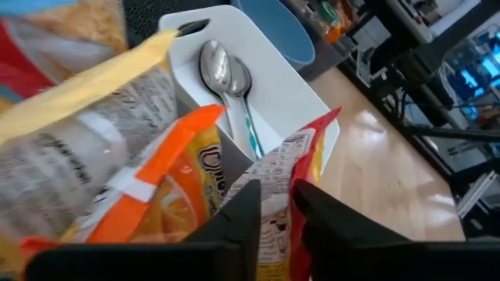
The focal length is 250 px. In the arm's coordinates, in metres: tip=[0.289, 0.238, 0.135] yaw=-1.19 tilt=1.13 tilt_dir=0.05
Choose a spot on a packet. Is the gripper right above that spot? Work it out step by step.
Packet: at (76, 129)
Spot straight below the gripper: (275, 187)
Error right in the image ~ -0.078 m
Error up in the image ~ 0.009 m
Image right, in the arm's axes = (cos(yaw), sin(yaw)) = (cos(-1.19), sin(-1.19)) = (0.372, -0.928)
Image up, in the arm's axes = (-sin(yaw), cos(yaw)) = (0.928, 0.372)
Move = error right * image right + error up * image up = -0.078 * (0.372, -0.928) + 0.009 * (0.928, 0.372) = (-0.021, 0.076) m
New position = tip + move = (0.289, 0.238) + (-0.021, 0.076) = (0.268, 0.314) m
Distance to move = sqrt((-0.021)**2 + 0.076**2) = 0.079 m
Lined up (within 0.02 m)? 0.079 >= 0.02, so no
